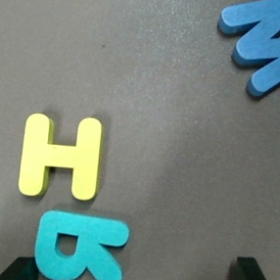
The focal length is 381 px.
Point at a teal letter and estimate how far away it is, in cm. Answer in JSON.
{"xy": [79, 248], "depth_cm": 14.4}
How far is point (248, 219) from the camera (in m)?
0.15
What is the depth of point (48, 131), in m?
0.15
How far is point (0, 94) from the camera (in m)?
0.15
